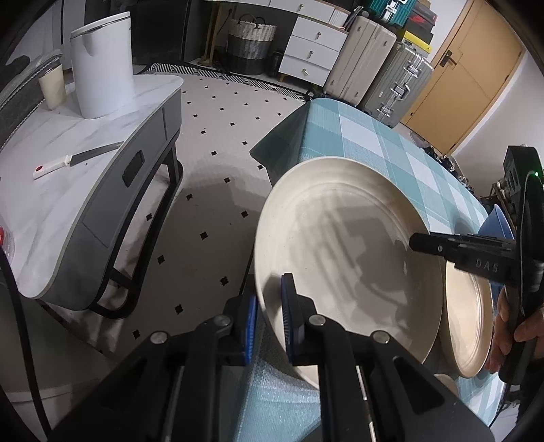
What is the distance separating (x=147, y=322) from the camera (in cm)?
43.7

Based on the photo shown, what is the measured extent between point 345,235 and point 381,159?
0.17 metres

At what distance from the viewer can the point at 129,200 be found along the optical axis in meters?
0.35

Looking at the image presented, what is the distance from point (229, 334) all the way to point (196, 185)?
0.67 meters

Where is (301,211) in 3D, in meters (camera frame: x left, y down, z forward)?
(-0.024, -0.011, 0.159)

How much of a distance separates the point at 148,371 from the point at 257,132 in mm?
972

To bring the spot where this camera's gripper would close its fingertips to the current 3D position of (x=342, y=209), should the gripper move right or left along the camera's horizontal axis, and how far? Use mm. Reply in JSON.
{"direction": "right", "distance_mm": 64}

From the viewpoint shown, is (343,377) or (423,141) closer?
(343,377)

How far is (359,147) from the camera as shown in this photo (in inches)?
10.24

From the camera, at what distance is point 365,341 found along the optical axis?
0.07 meters

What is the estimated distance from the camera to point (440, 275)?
14.4 centimetres

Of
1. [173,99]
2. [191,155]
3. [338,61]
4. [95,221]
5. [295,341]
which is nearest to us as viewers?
[295,341]

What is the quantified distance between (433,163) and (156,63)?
1.90 m

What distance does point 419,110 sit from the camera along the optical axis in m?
1.45

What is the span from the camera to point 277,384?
0.11 m

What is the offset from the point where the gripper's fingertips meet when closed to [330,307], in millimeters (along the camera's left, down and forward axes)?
(-44, 24, 8)

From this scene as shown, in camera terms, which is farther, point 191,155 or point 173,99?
point 191,155

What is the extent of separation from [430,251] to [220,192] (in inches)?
25.00

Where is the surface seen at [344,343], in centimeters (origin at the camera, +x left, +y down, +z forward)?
(-2.7, 4.2, 6.2)

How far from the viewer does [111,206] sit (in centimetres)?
28.9

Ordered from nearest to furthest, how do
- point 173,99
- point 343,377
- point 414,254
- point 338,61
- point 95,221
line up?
point 343,377, point 414,254, point 95,221, point 173,99, point 338,61

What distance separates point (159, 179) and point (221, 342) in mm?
716

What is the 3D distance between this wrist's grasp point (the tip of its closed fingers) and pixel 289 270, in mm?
16

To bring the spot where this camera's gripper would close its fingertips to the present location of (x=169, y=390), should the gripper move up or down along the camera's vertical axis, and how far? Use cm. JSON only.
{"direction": "down", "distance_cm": 2.0}

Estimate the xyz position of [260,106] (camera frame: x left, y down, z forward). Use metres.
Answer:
(0.052, -0.657, 1.018)

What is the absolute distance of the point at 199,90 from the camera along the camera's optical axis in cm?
99.1

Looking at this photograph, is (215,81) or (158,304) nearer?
(158,304)
